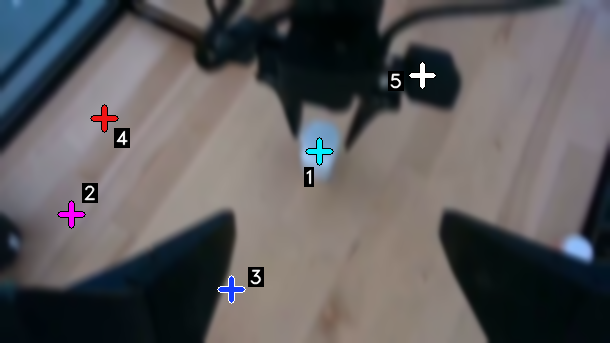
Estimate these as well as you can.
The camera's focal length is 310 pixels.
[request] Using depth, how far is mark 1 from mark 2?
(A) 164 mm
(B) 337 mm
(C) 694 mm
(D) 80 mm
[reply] B
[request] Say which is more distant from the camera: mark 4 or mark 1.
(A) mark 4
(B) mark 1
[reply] A
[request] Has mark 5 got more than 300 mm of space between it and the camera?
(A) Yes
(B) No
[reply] B
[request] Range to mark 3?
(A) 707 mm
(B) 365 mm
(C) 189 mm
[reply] B
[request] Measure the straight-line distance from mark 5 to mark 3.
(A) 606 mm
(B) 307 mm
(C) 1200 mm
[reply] B
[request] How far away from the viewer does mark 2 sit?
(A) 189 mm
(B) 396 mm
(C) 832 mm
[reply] B
